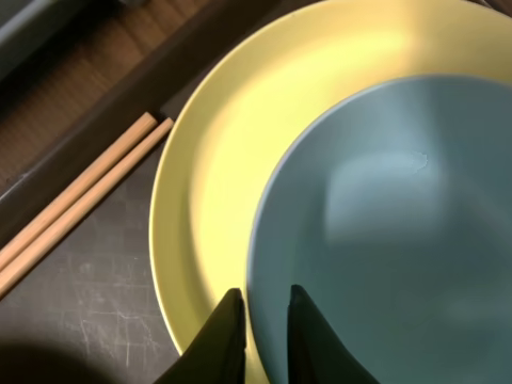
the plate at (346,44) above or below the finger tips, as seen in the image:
above
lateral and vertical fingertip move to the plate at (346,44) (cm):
right 4 / up 7
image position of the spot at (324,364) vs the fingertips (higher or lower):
lower
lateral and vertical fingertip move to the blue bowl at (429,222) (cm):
right 6 / up 1
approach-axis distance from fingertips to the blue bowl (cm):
4
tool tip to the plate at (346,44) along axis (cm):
9
